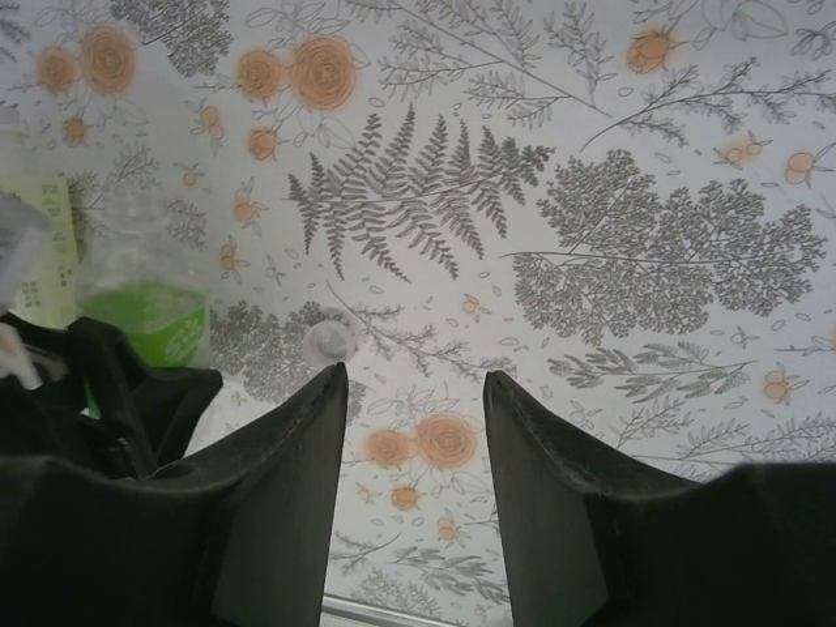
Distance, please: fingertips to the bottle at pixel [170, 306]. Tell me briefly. 215 millimeters.
